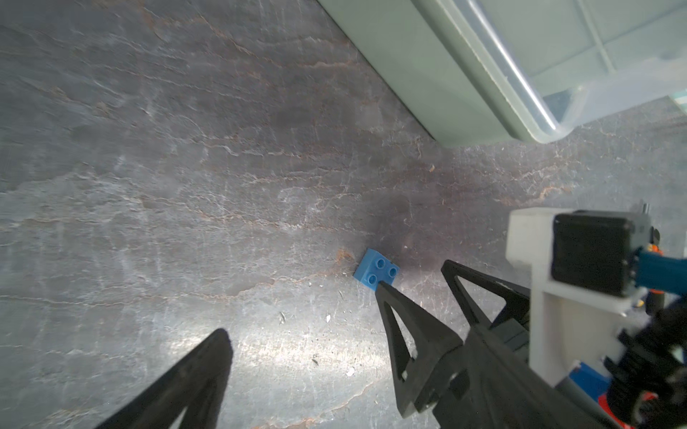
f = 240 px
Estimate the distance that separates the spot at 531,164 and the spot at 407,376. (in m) 0.333 m
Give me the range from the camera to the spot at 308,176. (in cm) Around 22.6 cm.
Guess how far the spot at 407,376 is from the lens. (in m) Looks like 0.164 m.
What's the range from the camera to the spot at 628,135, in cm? Depth: 44.3 cm.
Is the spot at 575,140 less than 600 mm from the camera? yes
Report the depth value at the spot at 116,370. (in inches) The spot at 116,370 sits about 6.9 in away.
